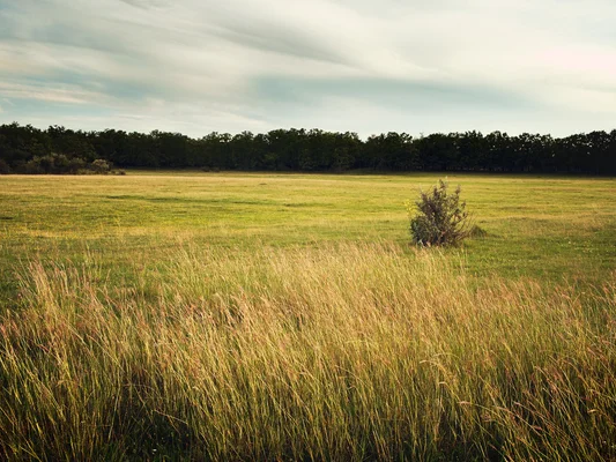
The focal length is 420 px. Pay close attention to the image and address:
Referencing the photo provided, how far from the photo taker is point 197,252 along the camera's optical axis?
665 inches

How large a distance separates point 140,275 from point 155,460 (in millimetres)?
8848

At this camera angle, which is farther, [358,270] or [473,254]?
[473,254]

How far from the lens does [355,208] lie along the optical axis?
132 feet

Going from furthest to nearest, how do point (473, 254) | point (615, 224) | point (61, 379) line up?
point (615, 224), point (473, 254), point (61, 379)

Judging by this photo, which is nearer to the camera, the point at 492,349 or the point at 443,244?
the point at 492,349

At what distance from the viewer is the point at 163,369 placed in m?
5.78

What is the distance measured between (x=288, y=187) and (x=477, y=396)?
199 ft

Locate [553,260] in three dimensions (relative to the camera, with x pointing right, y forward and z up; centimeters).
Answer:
(902, 1538, -109)

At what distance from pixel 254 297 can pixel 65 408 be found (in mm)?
4924

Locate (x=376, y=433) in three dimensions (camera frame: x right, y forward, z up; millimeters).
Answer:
(751, 4604, -2233)

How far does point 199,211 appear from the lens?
34170 mm

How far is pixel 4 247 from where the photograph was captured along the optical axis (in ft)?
56.7

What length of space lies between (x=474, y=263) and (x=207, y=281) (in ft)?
31.8

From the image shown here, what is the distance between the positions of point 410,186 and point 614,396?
70253mm

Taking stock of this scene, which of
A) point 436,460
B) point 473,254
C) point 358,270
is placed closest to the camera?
point 436,460

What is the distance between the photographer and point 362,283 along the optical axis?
9.48 metres

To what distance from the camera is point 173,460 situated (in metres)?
4.49

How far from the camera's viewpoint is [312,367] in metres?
5.75

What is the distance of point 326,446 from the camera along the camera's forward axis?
4.64 meters

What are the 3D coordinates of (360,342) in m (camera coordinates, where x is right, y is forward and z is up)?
(0.74, 5.91, -1.58)

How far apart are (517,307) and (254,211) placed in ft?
94.6

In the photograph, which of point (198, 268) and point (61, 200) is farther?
point (61, 200)
